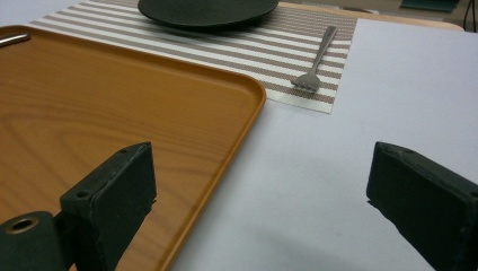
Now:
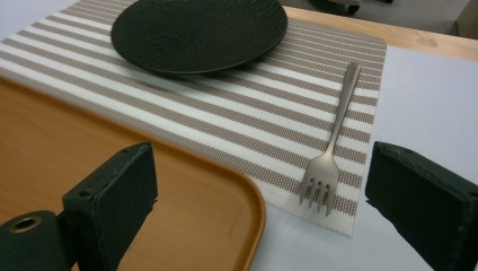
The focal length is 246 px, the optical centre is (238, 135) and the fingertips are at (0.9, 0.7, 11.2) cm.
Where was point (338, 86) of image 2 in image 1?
[319, 39]
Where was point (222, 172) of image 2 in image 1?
[232, 78]
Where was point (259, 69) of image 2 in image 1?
[257, 31]
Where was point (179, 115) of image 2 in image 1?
[195, 55]
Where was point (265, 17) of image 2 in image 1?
out of view
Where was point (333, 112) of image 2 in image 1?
[315, 53]
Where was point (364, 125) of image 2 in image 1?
[340, 59]
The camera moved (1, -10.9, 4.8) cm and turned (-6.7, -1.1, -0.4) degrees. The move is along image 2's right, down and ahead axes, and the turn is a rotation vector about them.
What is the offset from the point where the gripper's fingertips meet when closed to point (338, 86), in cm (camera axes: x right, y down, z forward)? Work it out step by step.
Match in image 1: (319, 39)
Lens distortion: small
Corrected for the turn = (319, 39) rotated by (6.7, 1.1, 0.4) degrees = (330, 4)
Shift in y = 4 - 86 = -82 px
Pixels from centre = 4 - 135 = -131 px
Depth = (focal length · move down - pixels from centre · move ahead) / shift = (246 · (-10.9) - (-131) · 4.8) / (-82) = (-2681.4 - (-628.8)) / (-82) = -2052.6 / (-82) = 25.0 cm
Right of the camera = (x - centre x) · depth / focal length = (338 - 238) · 25.0 / 246 = 10.2 cm
Down from the camera = (y - centre y) · depth / focal length = (86 - 135) · 25.0 / 246 = -5.0 cm
From the fingertips = (right, down, depth) - fingertips = (10.2, -5.0, 25.0) - (0.9, 0.7, 11.2) = (9.3, -5.7, 13.8) cm
Would closing now pinch that exact spot? no
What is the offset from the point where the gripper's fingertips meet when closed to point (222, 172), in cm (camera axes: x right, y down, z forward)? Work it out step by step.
Match in image 1: (232, 78)
Lens distortion: small
Corrected for the turn = (232, 78) rotated by (6.7, 1.1, 0.4) degrees = (237, 47)
Shift in y = 47 - 172 = -125 px
Pixels from centre = 47 - 135 = -88 px
Depth = (focal length · move down - pixels from centre · move ahead) / shift = (246 · (-10.9) - (-88) · 4.8) / (-125) = (-2681.4 - (-422.4)) / (-125) = -2259 / (-125) = 18.1 cm
Right of the camera = (x - centre x) · depth / focal length = (222 - 238) · 18.1 / 246 = -1.2 cm
Down from the camera = (y - centre y) · depth / focal length = (172 - 135) · 18.1 / 246 = 2.7 cm
From the fingertips = (right, down, depth) - fingertips = (-1.2, 2.7, 18.1) - (0.9, 0.7, 11.2) = (-2.1, 2.0, 6.9) cm
Would closing now pinch that exact spot? no
